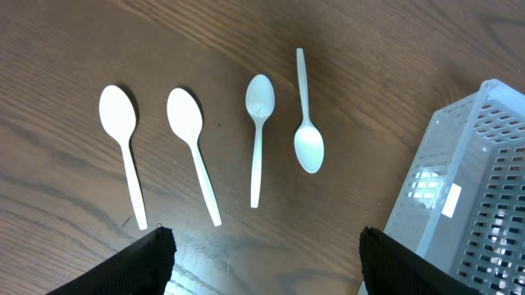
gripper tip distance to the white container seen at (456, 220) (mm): 372
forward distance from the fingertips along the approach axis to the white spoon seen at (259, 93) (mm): 267
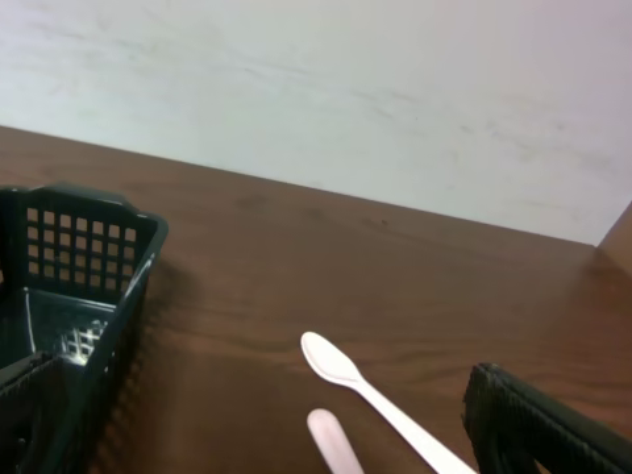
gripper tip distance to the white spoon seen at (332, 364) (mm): 249
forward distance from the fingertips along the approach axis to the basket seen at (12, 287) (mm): 202
